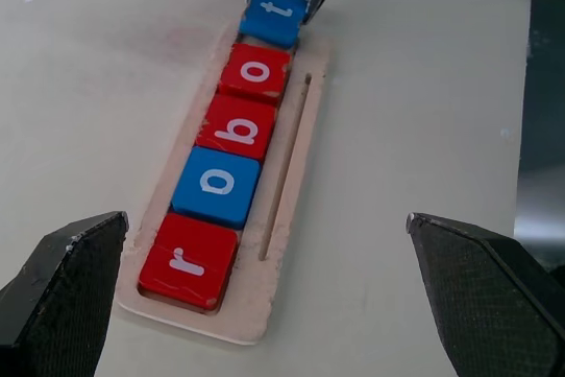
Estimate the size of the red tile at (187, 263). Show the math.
True size ~ 3.1 cm
Edges: (176, 299), (202, 221)
Size in pixels = sqrt((202 - 176)**2 + (299 - 221)**2) = 82 px
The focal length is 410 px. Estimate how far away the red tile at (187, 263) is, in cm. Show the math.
Distance from the camera = focal length * true size / size in pixels = 410 * 3.1 / 82 = 15.5 cm
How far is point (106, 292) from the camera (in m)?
0.087
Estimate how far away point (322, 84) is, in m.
0.208
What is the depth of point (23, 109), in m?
0.201
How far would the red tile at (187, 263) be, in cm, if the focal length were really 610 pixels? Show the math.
Distance from the camera = focal length * true size / size in pixels = 610 * 3.1 / 82 = 23.1 cm
